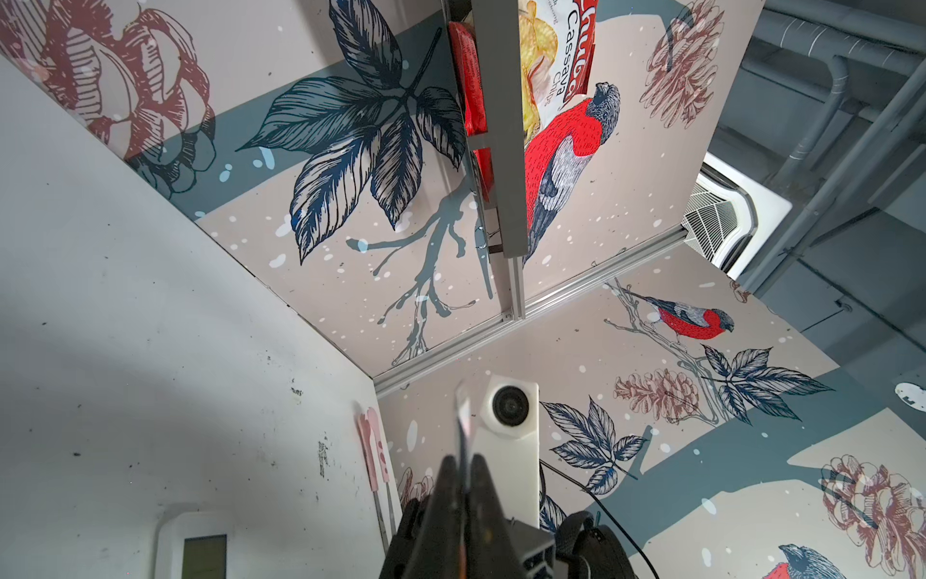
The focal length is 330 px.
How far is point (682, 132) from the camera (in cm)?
68.9
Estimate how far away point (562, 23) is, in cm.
34.1
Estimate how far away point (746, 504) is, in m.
0.595
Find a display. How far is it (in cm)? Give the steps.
Pixel: (198, 546)
Opposite edges: (183, 556), (226, 556)
Size in pixels = 226 − 183 = 43 px
Actual size ≈ 3.0 cm
Depth = focal length × actual size / size in pixels = 330 × 3.0 / 43 = 23.0 cm
